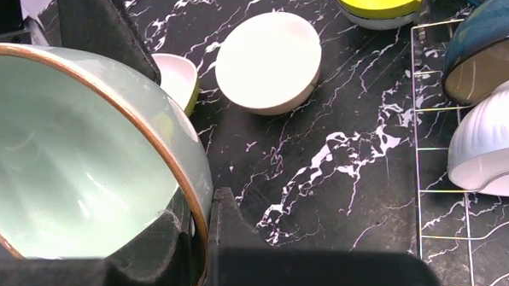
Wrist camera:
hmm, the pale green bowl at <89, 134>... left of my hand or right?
left

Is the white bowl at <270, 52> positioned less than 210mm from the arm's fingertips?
No

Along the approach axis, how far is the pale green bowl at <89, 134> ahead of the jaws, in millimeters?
30

